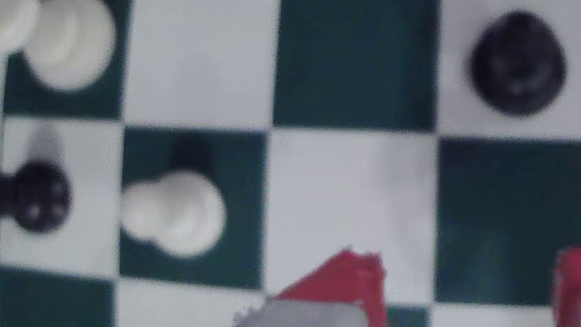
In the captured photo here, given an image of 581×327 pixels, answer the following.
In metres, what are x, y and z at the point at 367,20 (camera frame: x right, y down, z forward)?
(0.017, -0.032, 0.201)

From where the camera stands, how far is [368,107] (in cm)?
20.0

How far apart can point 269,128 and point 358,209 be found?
0.03m

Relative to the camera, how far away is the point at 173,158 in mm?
210

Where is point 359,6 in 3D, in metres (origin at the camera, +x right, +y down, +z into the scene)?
(0.015, -0.035, 0.202)

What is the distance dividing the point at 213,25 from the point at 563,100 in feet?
0.27

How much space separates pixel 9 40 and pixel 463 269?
0.11m

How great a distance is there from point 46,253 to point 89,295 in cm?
1.6

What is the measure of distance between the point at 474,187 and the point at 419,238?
0.02 m

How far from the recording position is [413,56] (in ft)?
0.65

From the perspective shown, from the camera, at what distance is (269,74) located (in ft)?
0.68

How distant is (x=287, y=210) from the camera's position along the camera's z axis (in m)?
0.20

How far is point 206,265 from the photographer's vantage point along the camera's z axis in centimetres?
20.7

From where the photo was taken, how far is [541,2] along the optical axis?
0.631ft

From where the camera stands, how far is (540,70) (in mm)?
178

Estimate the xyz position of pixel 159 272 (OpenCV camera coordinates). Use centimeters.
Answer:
(-3.2, 2.6, 20.9)

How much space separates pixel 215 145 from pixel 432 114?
0.05 metres

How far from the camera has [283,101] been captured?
0.672ft
